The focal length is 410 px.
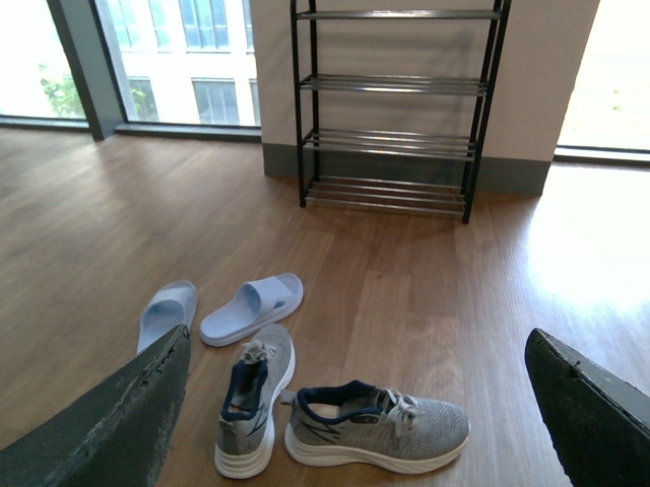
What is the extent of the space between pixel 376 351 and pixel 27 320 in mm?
726

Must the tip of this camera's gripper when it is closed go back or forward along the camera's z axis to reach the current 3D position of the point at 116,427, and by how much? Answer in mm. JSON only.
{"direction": "back", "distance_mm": 32}

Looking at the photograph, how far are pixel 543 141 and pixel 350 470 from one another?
42.43 inches

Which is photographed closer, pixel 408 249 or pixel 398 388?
pixel 398 388

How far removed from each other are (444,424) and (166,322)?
0.541 m

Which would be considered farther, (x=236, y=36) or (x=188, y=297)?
(x=236, y=36)

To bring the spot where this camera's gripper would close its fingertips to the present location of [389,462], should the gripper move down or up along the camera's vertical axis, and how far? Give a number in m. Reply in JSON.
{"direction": "down", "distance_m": 0.267}

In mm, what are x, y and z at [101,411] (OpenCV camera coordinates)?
(-38, 28, 69)

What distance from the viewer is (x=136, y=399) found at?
0.243 ft

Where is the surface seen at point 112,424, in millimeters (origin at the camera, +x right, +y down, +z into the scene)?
(-36, 30, 68)

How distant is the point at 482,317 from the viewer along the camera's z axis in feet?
2.703

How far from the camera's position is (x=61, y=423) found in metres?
0.067

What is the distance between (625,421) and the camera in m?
0.070

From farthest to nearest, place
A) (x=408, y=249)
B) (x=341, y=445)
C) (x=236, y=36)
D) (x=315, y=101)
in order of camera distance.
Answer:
1. (x=236, y=36)
2. (x=315, y=101)
3. (x=408, y=249)
4. (x=341, y=445)

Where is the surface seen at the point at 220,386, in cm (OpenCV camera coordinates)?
(-17.8, 23.6, 68.9)

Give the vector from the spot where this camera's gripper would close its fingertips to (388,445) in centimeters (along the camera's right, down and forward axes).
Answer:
(7.8, 24.6, 44.5)

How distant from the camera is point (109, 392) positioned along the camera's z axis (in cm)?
7.4

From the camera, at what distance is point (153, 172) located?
1.489 metres

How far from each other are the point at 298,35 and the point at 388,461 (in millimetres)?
1110

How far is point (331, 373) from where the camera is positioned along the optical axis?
0.716 meters

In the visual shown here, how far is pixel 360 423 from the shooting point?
55.0cm

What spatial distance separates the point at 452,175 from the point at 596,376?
1.357 m

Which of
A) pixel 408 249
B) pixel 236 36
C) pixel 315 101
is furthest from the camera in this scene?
pixel 236 36

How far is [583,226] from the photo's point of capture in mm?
1126

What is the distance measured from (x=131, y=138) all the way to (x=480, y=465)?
6.145 feet

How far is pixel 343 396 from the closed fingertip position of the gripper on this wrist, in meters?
0.514

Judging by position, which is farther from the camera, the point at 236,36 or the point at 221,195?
the point at 236,36
